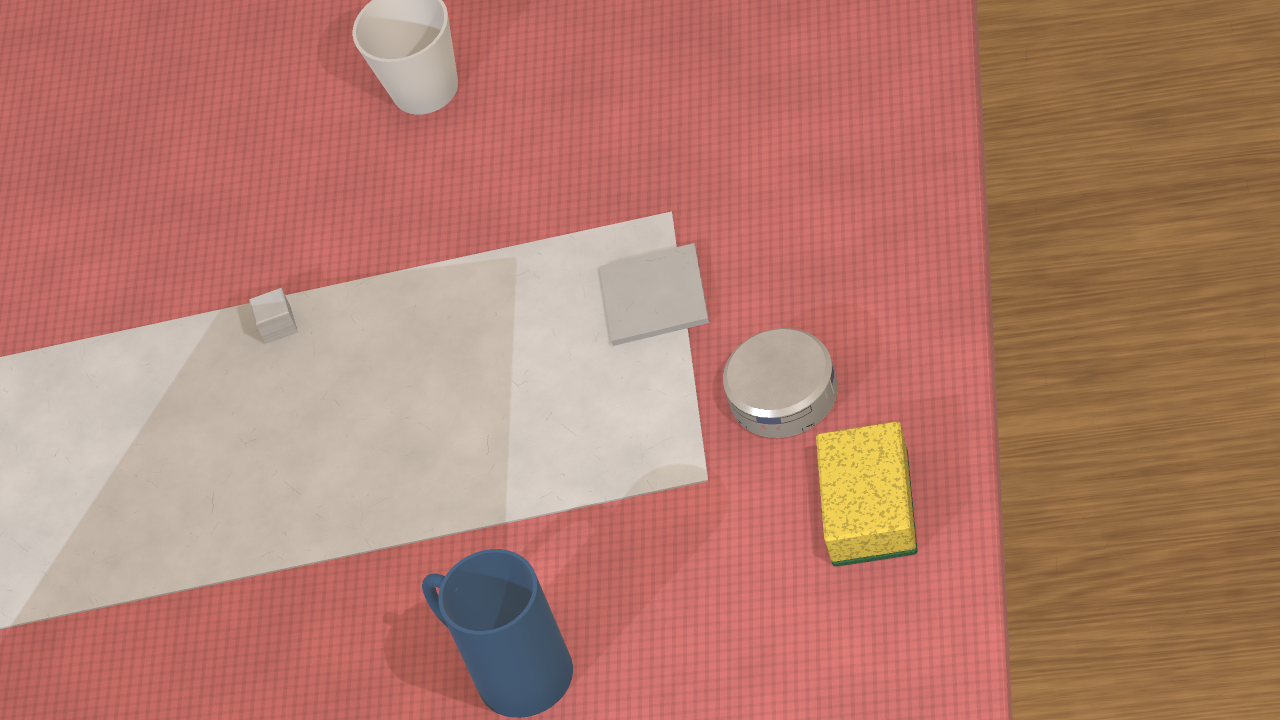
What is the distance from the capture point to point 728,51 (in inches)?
128.76

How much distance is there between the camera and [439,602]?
2854mm

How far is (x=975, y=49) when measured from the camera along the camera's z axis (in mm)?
3216

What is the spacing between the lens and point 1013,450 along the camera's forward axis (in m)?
3.708

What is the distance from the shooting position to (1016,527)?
3655 millimetres

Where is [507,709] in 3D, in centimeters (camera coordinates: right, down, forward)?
(-9.8, 25.9, 291.1)

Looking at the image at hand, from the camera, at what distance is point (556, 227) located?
10.486 ft

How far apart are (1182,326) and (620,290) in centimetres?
81.8

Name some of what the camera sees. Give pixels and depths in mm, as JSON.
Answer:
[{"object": "mug", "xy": [503, 631], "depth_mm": 2829}, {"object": "cup", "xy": [409, 51], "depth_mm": 3321}]

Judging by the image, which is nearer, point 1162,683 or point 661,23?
point 661,23

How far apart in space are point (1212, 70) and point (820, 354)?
1.053 m

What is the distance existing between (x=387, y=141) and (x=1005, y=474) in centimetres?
74.3

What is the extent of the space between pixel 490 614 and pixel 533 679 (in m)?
0.071

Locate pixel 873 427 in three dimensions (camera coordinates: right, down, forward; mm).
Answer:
(176, 51, 2961)

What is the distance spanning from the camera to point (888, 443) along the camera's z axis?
294.9 cm

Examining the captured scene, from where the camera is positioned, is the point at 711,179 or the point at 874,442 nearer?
the point at 874,442

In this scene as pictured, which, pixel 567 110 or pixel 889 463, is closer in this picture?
pixel 889 463

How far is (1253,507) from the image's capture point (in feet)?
11.850
